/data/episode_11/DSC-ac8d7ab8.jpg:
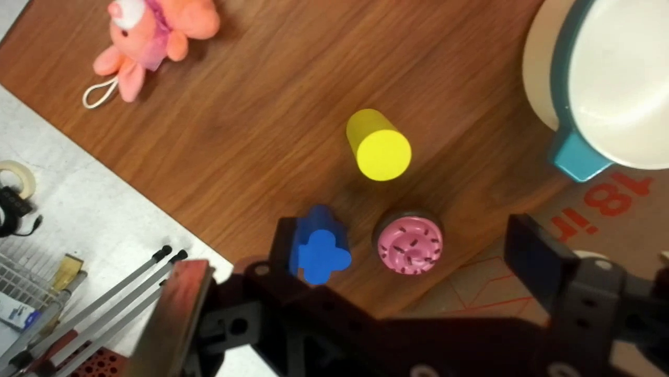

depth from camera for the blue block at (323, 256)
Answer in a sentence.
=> The camera's distance to the blue block at (323, 256) comes out to 25.6 cm.
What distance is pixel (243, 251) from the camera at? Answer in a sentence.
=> The picture puts pixel (243, 251) at a depth of 30.4 cm.
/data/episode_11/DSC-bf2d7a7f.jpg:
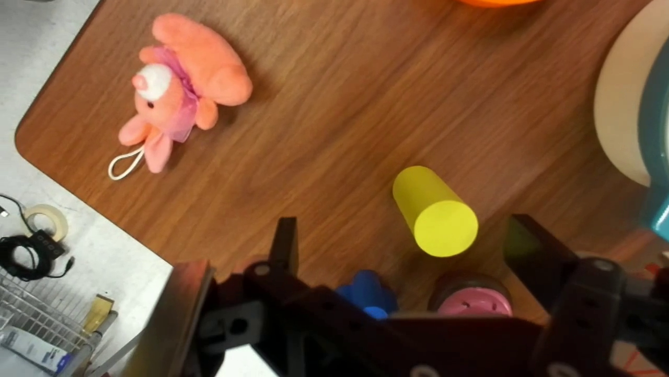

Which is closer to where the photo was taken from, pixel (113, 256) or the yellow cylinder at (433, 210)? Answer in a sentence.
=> Between pixel (113, 256) and the yellow cylinder at (433, 210), the lens is nearest to the yellow cylinder at (433, 210).
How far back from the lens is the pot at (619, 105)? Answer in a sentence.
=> The camera is separated from the pot at (619, 105) by 19.2 cm.
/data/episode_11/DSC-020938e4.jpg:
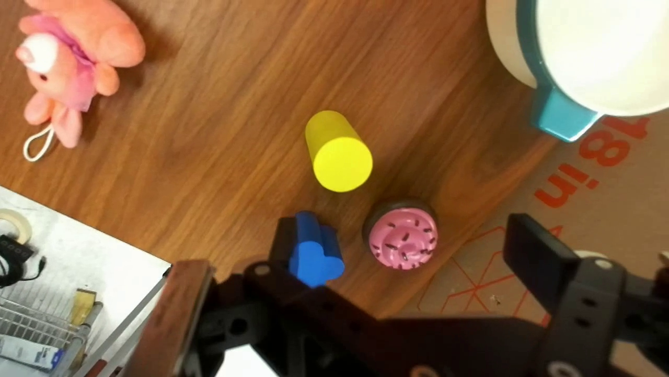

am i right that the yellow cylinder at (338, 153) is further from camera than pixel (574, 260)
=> yes
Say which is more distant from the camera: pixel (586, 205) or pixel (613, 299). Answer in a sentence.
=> Of pixel (586, 205) and pixel (613, 299), the one with the larger depth is pixel (586, 205).
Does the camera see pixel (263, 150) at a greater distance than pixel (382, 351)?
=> yes
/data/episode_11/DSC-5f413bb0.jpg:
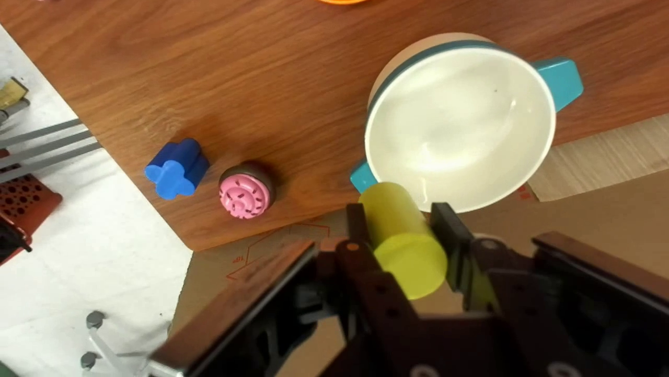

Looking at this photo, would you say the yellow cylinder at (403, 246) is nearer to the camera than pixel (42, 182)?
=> yes
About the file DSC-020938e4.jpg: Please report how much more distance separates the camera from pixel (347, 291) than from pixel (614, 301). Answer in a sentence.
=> From the camera, pixel (347, 291) is more distant than pixel (614, 301) by 21.3 cm.
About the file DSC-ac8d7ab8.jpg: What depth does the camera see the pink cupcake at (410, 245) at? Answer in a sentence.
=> The camera depth at the pink cupcake at (410, 245) is 24.7 cm.
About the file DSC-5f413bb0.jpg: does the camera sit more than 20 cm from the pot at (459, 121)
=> yes
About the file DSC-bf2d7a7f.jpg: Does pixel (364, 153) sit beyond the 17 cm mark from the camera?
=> yes
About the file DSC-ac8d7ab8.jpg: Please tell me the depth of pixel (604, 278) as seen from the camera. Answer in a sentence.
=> Measured from the camera, pixel (604, 278) is 11.0 cm away.
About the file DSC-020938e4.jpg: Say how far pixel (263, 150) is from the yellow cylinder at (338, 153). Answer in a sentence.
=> Pixel (263, 150) and the yellow cylinder at (338, 153) sit about 8.0 cm from each other.
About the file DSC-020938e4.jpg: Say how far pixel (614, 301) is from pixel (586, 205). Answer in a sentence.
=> Pixel (586, 205) lies at a distance from pixel (614, 301) of about 19.7 cm.
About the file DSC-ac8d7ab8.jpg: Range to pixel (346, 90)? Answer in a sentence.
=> The distance from the camera to pixel (346, 90) is 25.8 cm.
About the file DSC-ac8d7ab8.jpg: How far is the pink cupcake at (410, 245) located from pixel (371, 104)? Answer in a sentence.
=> The distance separating the pink cupcake at (410, 245) and pixel (371, 104) is roughly 9.8 cm.
